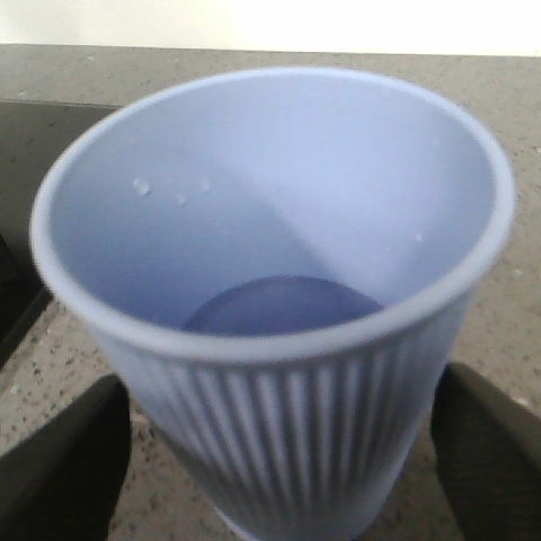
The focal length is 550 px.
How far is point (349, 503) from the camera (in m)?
0.108
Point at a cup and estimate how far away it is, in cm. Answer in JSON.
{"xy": [313, 185], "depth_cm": 12.8}
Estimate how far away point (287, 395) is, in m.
0.071
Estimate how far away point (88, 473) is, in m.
0.093
